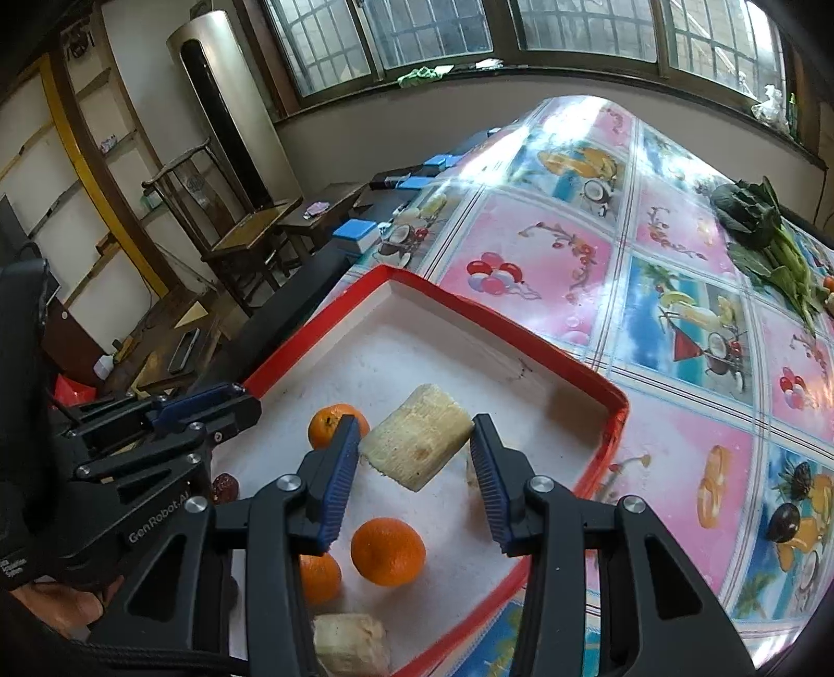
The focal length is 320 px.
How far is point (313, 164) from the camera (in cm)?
157.8
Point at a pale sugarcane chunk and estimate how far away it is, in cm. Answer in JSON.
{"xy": [409, 447], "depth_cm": 10.3}
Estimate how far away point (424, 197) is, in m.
0.308
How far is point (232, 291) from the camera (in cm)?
146.9
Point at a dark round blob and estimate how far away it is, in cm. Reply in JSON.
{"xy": [224, 487], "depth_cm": 17.2}
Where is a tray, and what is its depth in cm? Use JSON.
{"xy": [395, 332], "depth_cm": 23.8}
